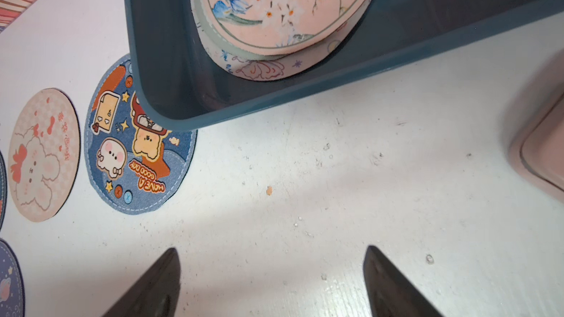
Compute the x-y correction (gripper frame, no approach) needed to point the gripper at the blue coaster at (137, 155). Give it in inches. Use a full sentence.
To line the gripper up with the blue coaster at (137, 155) in its own frame, it should move 6.3 inches left and 2.7 inches down.
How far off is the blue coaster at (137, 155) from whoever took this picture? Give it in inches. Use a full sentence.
The camera sees the blue coaster at (137, 155) at a depth of 11.0 inches.
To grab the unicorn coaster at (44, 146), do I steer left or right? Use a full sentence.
Relative to the end effector, the unicorn coaster at (44, 146) falls on the left.
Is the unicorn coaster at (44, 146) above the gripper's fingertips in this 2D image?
Yes.
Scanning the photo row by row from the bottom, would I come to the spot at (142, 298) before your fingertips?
Yes.
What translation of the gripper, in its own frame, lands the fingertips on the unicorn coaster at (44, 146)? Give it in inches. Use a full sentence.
Measured from the fingertips in the gripper frame, the unicorn coaster at (44, 146) lies 13.3 inches left, 3.9 inches down and 9.3 inches forward.
